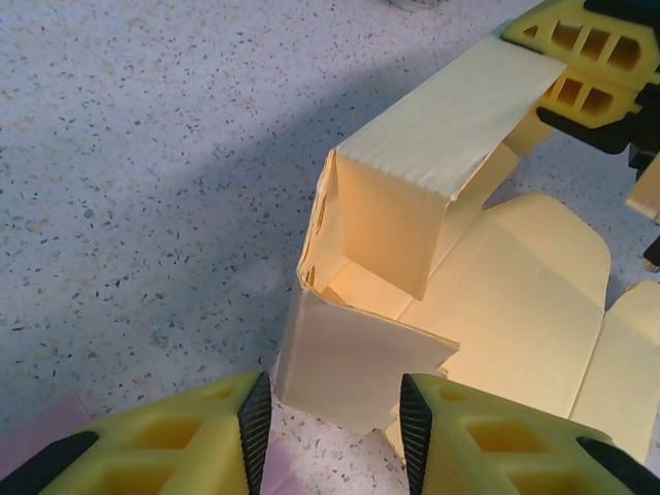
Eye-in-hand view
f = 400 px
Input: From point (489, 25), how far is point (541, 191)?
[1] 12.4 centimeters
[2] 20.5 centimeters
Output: [2]
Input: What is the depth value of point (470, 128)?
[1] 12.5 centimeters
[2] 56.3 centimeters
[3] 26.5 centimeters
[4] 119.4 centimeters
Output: [1]
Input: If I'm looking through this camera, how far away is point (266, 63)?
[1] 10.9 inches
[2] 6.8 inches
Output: [1]
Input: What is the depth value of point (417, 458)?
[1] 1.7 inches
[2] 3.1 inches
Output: [2]
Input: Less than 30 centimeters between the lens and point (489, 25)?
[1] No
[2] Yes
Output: [1]
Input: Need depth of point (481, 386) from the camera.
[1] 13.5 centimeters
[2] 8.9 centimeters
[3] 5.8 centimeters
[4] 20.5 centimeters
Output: [4]
